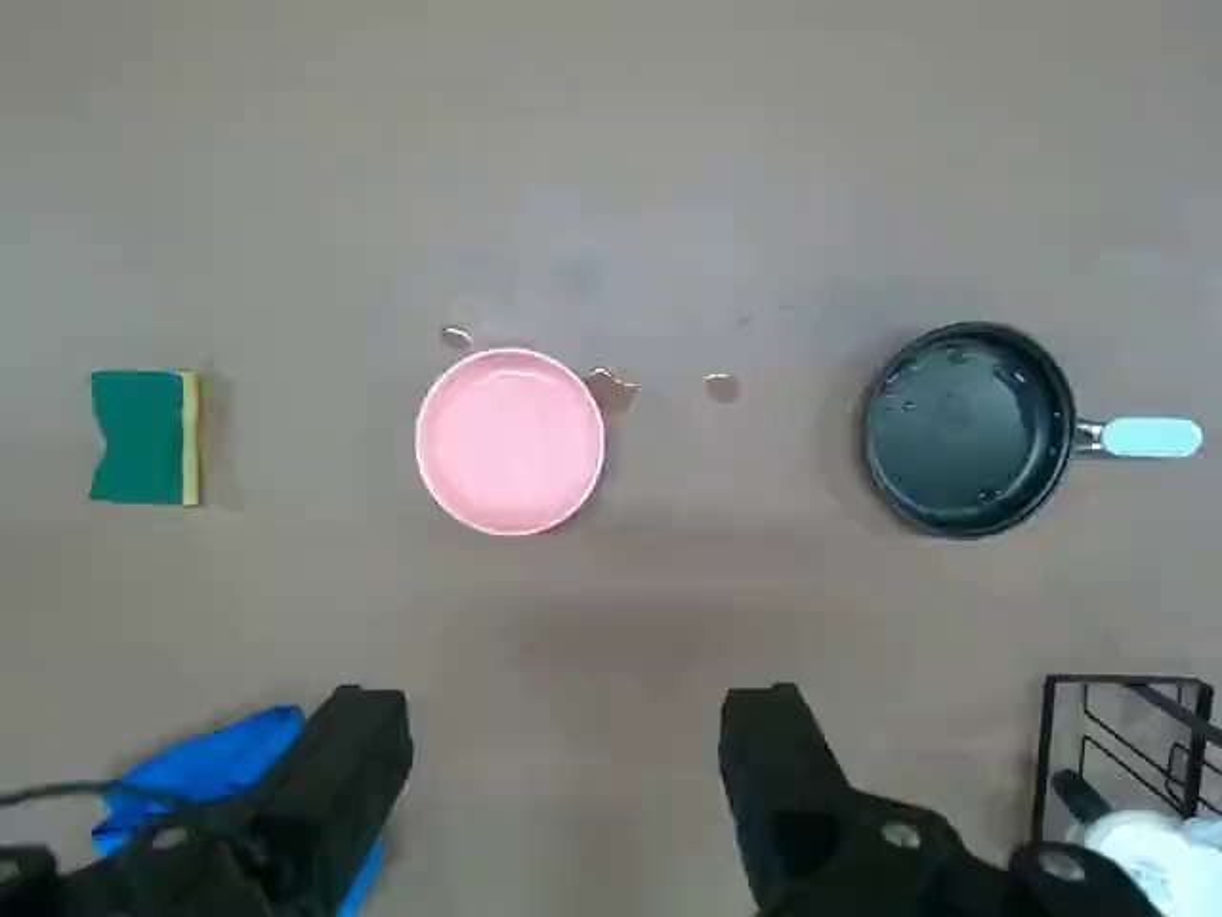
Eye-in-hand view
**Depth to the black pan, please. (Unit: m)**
0.575

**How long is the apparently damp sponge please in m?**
0.100

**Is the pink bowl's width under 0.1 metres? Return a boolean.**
false

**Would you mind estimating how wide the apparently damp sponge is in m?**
0.068

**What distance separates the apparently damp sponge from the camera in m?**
0.553

